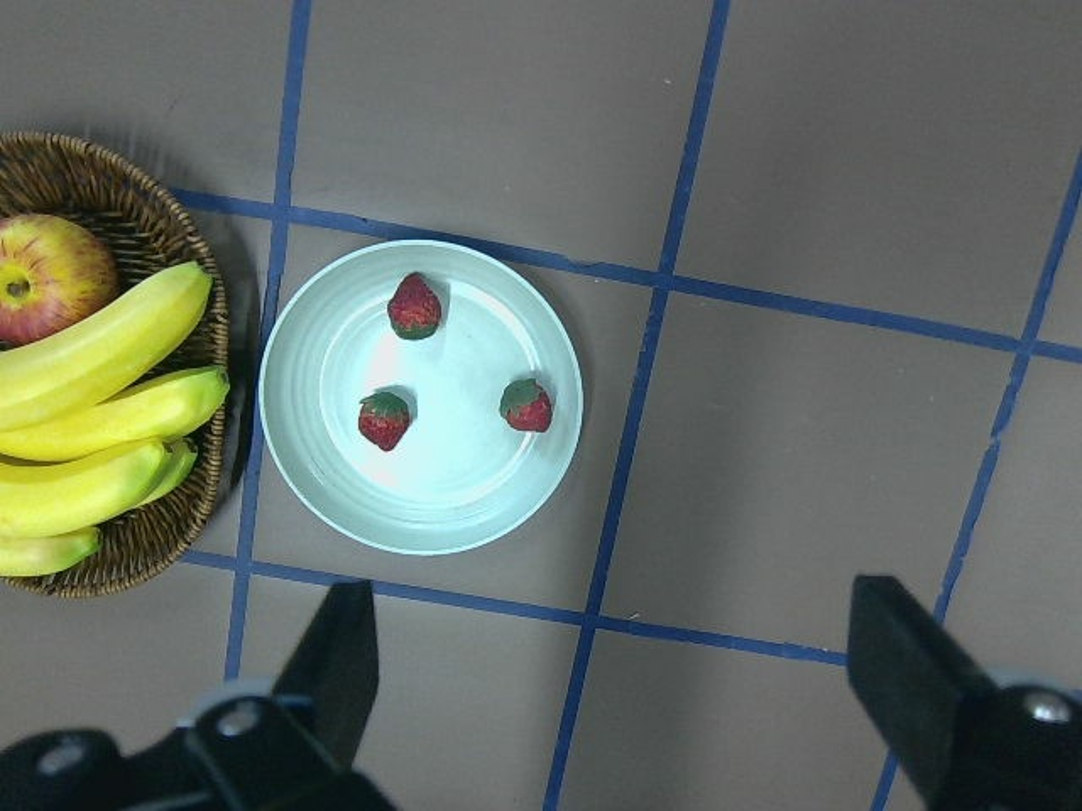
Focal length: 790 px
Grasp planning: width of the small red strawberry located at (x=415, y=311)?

Maybe 0.030 meters.

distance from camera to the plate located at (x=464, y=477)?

That's 0.512 meters.

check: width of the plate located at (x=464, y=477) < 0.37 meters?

Yes.

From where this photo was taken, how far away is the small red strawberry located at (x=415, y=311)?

Somewhere near 0.461 meters.

